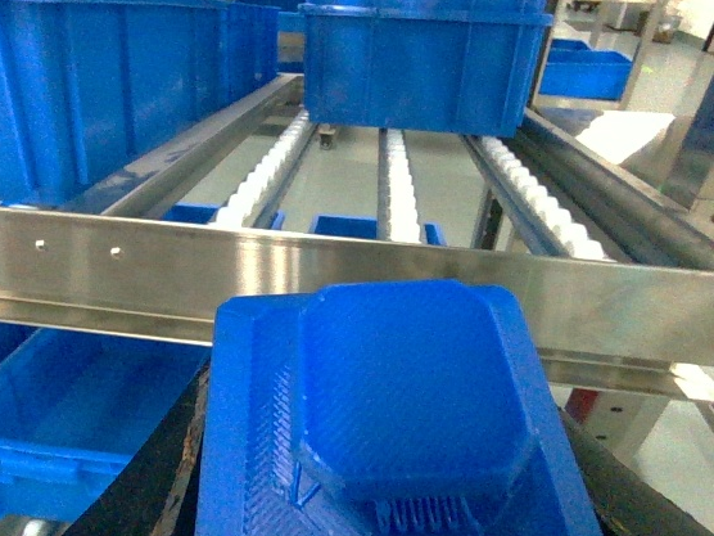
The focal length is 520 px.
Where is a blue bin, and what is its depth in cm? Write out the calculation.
Location: (384, 415)
Edge pixels: (207, 415), (557, 415)
Size in the image = 557 − 207 = 350 px
Actual size ≈ 4.5 cm
Depth = focal length × actual size / size in the image = 520 × 4.5 / 350 = 6.7 cm
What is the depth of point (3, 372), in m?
0.777
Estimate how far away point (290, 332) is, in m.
0.070
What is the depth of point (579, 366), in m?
0.370
